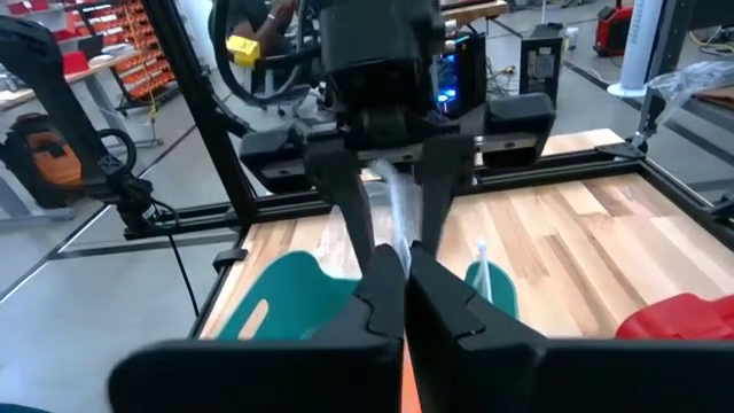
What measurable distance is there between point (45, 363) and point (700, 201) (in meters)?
2.29

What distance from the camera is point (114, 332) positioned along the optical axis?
1699 mm

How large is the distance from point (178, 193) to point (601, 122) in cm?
298.2

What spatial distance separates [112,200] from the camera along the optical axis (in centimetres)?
73.5

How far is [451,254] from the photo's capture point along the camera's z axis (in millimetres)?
575

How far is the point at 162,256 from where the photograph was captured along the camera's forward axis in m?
2.16

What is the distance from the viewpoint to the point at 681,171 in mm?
1832

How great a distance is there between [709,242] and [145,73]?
15.570ft

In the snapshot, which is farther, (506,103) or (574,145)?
(574,145)

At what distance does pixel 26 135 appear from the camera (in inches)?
104.53

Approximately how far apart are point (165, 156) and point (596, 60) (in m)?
4.09

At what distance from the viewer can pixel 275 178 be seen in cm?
24.4

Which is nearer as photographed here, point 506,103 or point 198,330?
point 506,103

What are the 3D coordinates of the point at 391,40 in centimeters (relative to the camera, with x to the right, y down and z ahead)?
(1.2, -7.6, 16.9)

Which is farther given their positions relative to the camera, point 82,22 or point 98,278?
point 82,22

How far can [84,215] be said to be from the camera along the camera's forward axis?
2.79 m

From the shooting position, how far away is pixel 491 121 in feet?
0.67

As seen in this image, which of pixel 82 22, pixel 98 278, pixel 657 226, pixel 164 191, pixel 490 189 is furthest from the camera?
pixel 82 22

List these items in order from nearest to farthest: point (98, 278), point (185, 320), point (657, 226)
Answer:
point (657, 226) → point (185, 320) → point (98, 278)

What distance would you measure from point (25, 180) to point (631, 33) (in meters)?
4.50

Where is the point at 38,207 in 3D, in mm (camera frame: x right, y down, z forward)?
(-2579, 12, 2901)

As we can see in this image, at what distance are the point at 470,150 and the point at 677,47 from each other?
2.10 metres

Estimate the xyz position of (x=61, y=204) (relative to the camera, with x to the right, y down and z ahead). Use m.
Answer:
(-2.433, -0.007, 2.945)
